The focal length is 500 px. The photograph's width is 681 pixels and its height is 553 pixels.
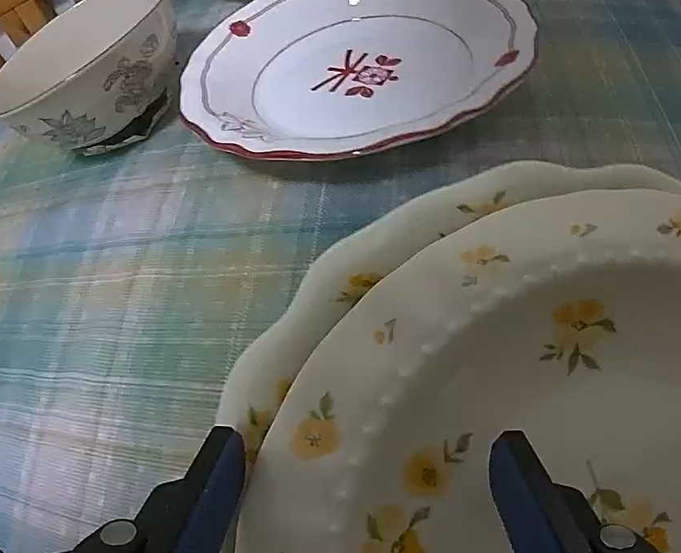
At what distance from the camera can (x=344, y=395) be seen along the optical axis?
11.5 centimetres

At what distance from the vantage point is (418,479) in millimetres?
114

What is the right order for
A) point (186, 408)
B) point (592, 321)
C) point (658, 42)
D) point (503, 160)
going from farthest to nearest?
point (658, 42), point (503, 160), point (186, 408), point (592, 321)

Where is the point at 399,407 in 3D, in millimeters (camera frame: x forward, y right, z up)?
(113, 14, -31)

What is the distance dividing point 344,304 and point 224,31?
20.2 cm

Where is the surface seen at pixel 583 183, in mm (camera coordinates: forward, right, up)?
(141, 76, 30)

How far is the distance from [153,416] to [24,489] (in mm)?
76

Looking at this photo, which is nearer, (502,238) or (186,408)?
(502,238)

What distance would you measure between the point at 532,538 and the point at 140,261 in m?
0.20

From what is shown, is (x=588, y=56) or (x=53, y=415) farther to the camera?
(x=588, y=56)

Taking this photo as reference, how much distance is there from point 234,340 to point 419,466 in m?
0.09

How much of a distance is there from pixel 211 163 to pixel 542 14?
214 mm

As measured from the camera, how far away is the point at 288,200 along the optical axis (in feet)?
0.70

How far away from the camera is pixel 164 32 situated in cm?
22.3

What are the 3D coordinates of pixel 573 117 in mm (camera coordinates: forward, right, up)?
(205, 107, 75)

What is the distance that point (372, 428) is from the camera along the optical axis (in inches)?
4.33

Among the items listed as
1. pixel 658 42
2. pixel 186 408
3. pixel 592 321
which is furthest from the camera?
pixel 658 42

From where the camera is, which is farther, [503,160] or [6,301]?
[6,301]

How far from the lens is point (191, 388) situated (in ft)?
0.58

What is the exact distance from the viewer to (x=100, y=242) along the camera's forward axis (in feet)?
0.76

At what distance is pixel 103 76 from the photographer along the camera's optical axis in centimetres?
20.3

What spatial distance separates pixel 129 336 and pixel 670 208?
20.4 cm

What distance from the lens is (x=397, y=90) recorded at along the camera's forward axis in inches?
8.96
